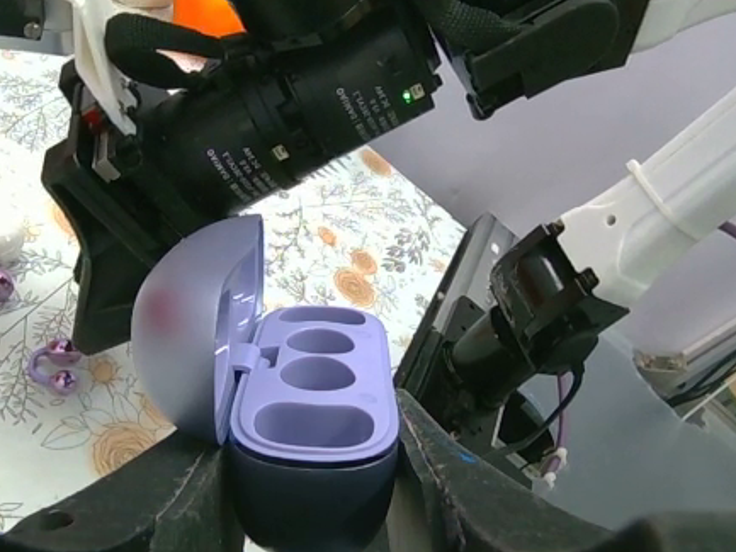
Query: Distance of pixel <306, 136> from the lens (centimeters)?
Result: approx. 26.7 centimeters
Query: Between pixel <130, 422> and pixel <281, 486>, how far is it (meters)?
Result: approx. 0.283 meters
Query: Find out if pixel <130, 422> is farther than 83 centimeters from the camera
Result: no
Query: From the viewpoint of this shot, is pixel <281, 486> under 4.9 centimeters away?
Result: no
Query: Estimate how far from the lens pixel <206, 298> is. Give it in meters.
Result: approx. 0.094 meters
